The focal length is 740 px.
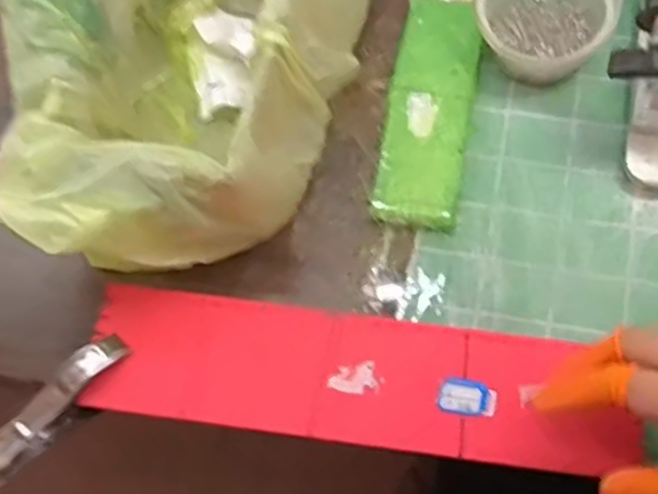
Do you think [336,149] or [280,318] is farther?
[336,149]

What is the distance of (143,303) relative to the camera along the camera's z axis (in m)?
0.50

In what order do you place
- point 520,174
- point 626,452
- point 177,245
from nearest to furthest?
point 626,452 < point 177,245 < point 520,174

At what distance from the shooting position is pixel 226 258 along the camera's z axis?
0.50 m

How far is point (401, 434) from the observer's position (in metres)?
0.45

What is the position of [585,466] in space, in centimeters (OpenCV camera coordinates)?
(15.3, 13.0, 42.3)

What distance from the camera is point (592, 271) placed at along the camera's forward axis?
48.1cm

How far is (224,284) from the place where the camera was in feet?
1.68

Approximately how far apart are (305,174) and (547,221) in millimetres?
168

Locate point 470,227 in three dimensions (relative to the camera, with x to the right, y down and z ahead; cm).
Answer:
(9.7, -1.3, 50.2)

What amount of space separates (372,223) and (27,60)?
0.23 m

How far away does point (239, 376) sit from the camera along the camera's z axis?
47.6 cm

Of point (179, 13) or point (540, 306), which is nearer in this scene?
point (540, 306)

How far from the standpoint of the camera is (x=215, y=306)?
1.621 feet

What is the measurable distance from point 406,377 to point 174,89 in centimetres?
26.3

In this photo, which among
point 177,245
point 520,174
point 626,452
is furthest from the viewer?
point 520,174

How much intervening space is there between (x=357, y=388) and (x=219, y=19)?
0.28 metres

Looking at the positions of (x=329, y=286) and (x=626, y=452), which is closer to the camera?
(x=626, y=452)

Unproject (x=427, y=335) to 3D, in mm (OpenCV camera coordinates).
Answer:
(64, 57, 470)

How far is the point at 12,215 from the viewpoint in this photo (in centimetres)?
43.3

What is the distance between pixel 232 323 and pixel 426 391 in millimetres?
133

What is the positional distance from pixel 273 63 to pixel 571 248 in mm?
227

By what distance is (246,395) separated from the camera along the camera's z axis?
471mm
